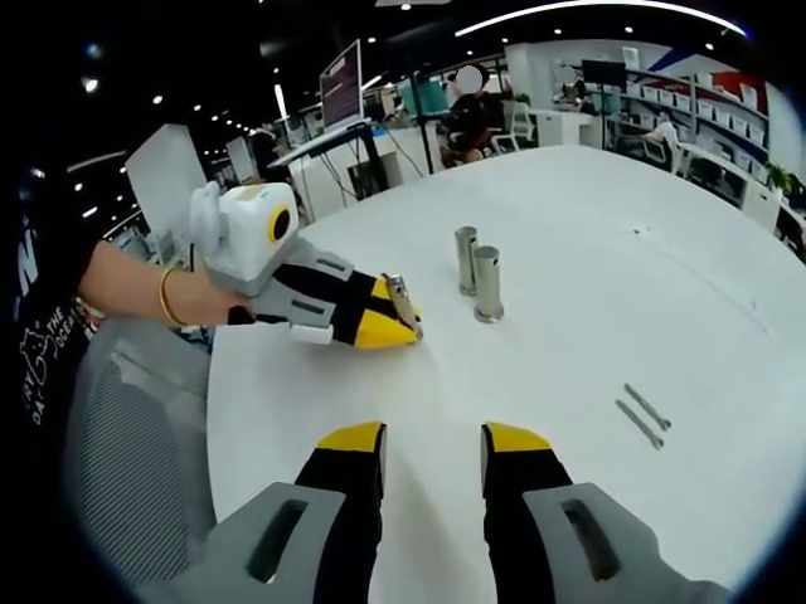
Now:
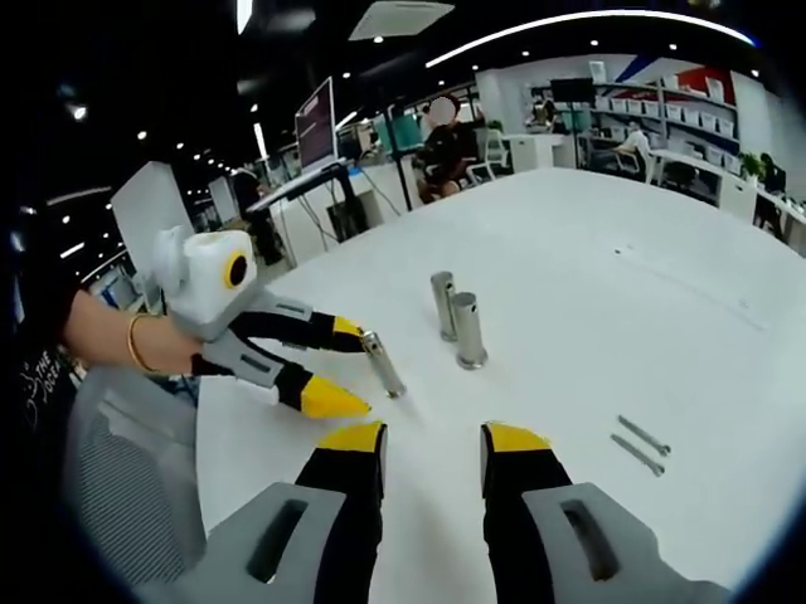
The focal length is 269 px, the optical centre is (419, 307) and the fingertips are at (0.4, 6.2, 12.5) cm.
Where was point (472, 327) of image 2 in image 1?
[492, 281]
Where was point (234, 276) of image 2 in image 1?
[278, 230]
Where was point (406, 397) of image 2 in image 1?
[423, 343]
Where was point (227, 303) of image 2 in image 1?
[269, 257]
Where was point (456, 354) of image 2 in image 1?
[474, 307]
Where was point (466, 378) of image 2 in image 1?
[482, 330]
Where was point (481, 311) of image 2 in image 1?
[500, 270]
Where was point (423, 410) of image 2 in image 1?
[439, 358]
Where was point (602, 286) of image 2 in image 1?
[618, 262]
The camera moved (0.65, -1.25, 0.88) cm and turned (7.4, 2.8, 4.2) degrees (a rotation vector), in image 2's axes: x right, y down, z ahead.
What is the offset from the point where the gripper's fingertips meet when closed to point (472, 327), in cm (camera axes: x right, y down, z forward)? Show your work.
In image 1: (492, 281)
Lens distortion: too large to triangulate
Estimated depth ≈ 19.6 cm
Right of the camera = (x − centre x) × depth / focal length = (472 − 419) × 19.6 / 269 = 3.9 cm
Down from the camera = (y − centre y) × depth / focal length = (327 − 307) × 19.6 / 269 = 1.5 cm
From the fingertips = (right, down, depth) − fingertips = (3.9, 1.5, 19.6) − (0.4, 6.2, 12.5) = (3.5, -4.7, 7.1) cm
Between the fingers? no
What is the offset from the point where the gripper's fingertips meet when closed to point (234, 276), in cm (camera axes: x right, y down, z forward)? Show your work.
In image 1: (278, 230)
Lens distortion: too large to triangulate
Estimated depth ≈ 15.7 cm
Right of the camera ≈ -13.1 cm
Down from the camera ≈ -2.3 cm
From the fingertips = (right, down, depth) − fingertips = (-13.1, -2.3, 15.7) − (0.4, 6.2, 12.5) = (-13.5, -8.5, 3.2) cm
Between the fingers? no
